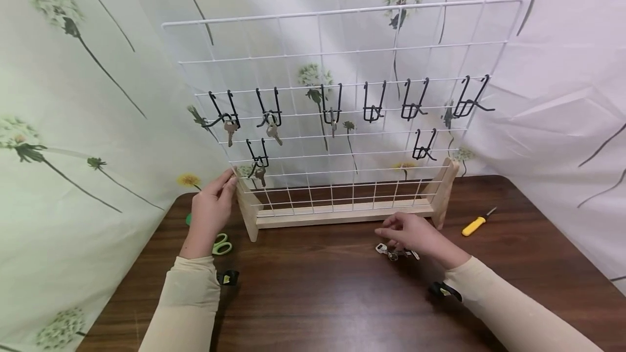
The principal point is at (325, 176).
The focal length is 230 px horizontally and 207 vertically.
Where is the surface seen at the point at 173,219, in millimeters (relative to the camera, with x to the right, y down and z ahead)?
(-421, 134, 651)

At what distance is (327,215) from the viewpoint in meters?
0.581

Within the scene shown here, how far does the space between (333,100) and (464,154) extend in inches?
16.98

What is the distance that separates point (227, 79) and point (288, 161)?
0.256 m

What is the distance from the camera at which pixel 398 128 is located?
534mm

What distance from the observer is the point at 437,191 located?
55.4cm

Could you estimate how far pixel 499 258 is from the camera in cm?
48.8

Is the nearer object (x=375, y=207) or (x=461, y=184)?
(x=375, y=207)

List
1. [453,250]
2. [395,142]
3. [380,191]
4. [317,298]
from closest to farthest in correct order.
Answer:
1. [453,250]
2. [317,298]
3. [395,142]
4. [380,191]

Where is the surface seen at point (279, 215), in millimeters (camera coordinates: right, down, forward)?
(-113, 109, 586)

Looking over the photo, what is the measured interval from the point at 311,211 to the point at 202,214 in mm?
249

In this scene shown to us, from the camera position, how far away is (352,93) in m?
0.474

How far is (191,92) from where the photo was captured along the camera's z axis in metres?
0.484

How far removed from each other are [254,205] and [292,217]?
3.85 inches

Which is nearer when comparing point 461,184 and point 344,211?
point 344,211

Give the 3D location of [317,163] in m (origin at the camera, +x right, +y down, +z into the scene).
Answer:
(-0.021, -0.038, 0.649)

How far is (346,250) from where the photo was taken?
53.1cm

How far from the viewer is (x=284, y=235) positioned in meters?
0.576

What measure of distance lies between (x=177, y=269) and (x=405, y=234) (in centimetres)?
39.2

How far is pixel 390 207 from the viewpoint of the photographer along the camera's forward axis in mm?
585

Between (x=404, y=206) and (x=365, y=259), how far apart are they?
17.9 centimetres

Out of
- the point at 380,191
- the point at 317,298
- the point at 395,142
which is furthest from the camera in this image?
the point at 380,191
